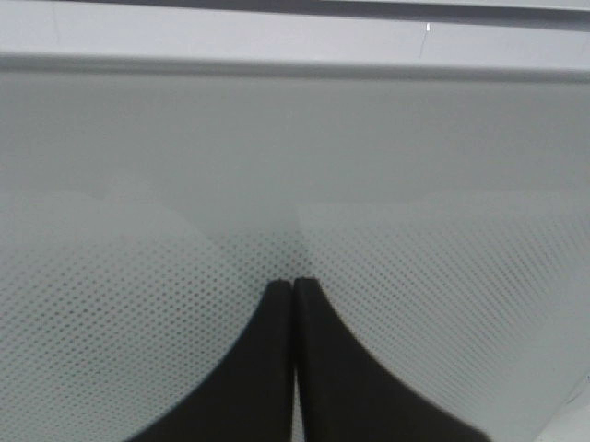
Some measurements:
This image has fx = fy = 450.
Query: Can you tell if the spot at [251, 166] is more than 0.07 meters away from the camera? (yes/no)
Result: yes
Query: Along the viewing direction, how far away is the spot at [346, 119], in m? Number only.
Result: 0.115
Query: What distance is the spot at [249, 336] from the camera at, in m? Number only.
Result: 0.089
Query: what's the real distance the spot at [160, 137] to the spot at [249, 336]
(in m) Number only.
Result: 0.050
